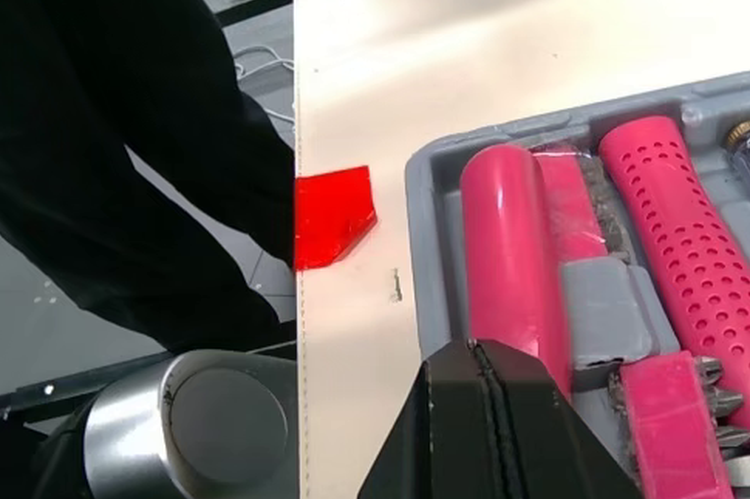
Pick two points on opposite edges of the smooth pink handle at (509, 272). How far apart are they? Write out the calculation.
Physical span ≈ 2.3 cm
Edge pixels: (468, 277), (559, 268)
Span in pixels = √((559 − 468)² + (277 − 268)²) = 91 px
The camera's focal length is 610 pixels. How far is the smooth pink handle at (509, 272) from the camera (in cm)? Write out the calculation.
Distance = focal length × physical span / span in pixels = 610 × 2.3 / 91 = 15.4 cm
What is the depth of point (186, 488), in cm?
24.4
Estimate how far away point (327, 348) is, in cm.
17.6
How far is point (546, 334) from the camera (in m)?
0.136
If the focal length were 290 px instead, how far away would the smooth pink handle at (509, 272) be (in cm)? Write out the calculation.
Distance = focal length × physical span / span in pixels = 290 × 2.3 / 91 = 7.3 cm
